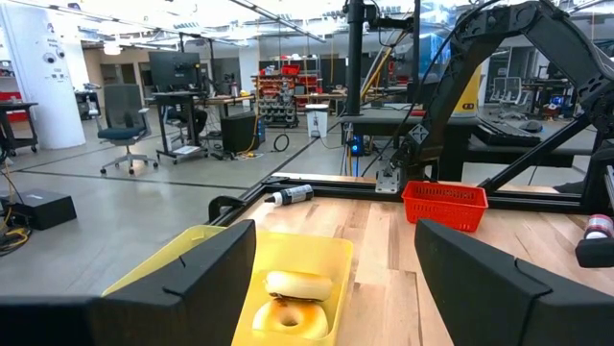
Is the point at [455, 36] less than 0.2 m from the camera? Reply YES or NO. NO
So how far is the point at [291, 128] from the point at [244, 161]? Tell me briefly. The point at [291, 128] and the point at [244, 161] sit about 1.73 m from each other.
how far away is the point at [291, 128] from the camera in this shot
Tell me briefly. The depth of the point at [291, 128] is 5.87 m.
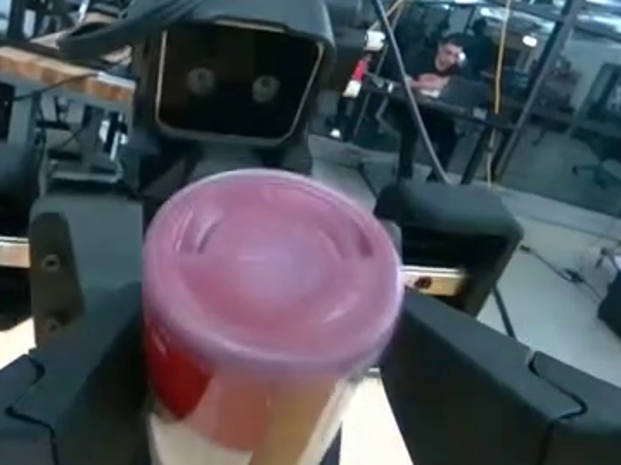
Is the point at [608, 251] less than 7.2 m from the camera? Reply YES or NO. YES
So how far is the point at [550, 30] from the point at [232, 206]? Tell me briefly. The point at [550, 30] and the point at [232, 206] sit about 5.13 m from each other.
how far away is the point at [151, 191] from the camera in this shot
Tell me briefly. The depth of the point at [151, 191] is 0.17 m.
